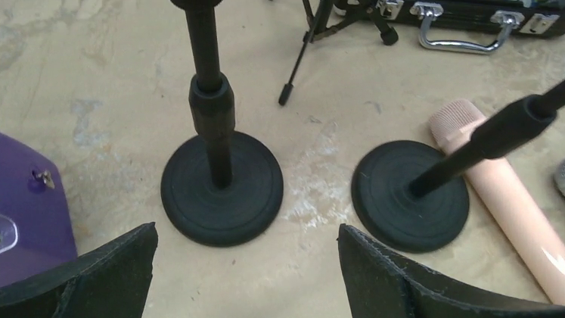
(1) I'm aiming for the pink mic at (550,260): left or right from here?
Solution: right
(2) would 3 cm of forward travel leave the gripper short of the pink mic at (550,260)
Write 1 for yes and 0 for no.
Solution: 1
